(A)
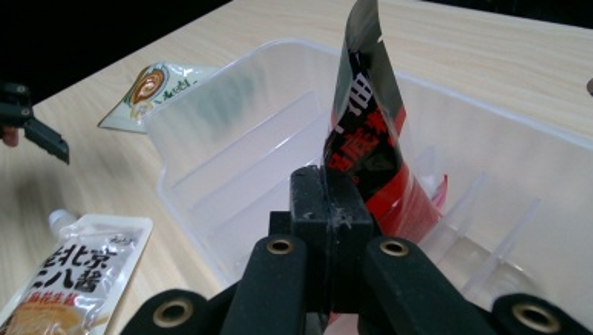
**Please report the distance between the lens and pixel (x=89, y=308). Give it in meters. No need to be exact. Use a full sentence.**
The camera sees pixel (x=89, y=308) at a depth of 0.22 meters.

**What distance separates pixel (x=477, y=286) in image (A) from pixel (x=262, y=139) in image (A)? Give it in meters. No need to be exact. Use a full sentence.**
The 3D distance between pixel (x=477, y=286) in image (A) and pixel (x=262, y=139) in image (A) comes to 0.16 meters.

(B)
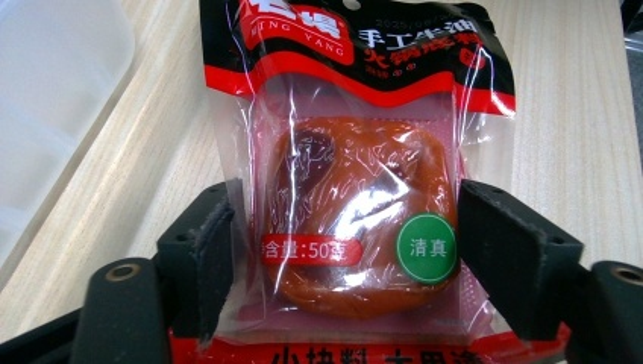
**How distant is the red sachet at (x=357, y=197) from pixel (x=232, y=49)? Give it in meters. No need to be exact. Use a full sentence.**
In the real scene, pixel (x=232, y=49) and the red sachet at (x=357, y=197) are separated by 0.06 meters, point to point.

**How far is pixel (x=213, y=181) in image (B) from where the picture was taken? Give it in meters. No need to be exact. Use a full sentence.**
Looking through the camera, pixel (x=213, y=181) in image (B) is about 0.11 meters away.

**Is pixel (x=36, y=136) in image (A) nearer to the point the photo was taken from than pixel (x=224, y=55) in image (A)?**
Yes

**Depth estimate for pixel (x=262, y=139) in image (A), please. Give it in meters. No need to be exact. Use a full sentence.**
The distance between the lens and pixel (x=262, y=139) in image (A) is 0.23 meters.

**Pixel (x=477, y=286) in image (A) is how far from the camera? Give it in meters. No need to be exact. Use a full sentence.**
Pixel (x=477, y=286) in image (A) sits 0.19 meters from the camera.

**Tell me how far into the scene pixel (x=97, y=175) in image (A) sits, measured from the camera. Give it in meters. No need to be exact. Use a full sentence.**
The z-distance from the camera to pixel (x=97, y=175) in image (A) is 0.33 meters.

